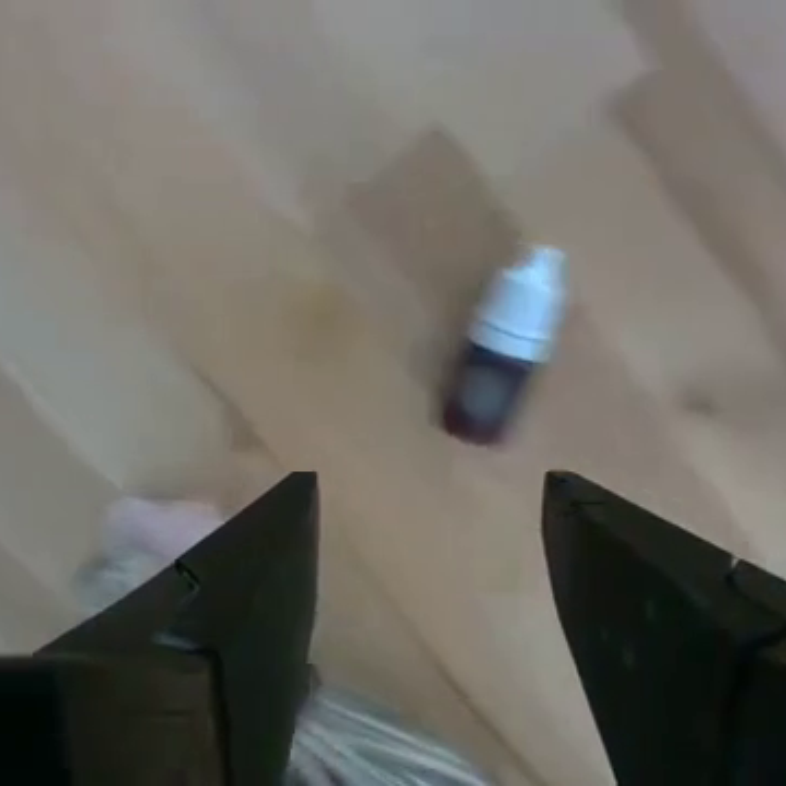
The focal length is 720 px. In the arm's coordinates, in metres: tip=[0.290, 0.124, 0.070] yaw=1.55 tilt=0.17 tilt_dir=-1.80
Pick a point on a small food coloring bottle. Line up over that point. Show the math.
Small food coloring bottle: at (498, 348)
Going straight down, the gripper lands at: (464, 384)
Error right in the picture ~ 0.008 m
Error up in the picture ~ 0.009 m
Picture right, in the arm's axes = (cos(yaw), sin(yaw)) = (cos(1.55), sin(1.55)) = (0.021, 1.000)
Picture up, in the arm's axes = (-sin(yaw), cos(yaw)) = (-1.000, 0.021)
Move = error right * picture right + error up * picture up = 0.008 * (0.021, 1.000) + 0.009 * (-1.000, 0.021) = (-0.009, 0.008) m
New position = tip + move = (0.290, 0.124) + (-0.009, 0.008) = (0.281, 0.132) m
Distance to move = sqrt((-0.009)**2 + 0.008**2) = 0.012 m
Already lined up (within 0.02 m)? 0.012 < 0.02, so yes
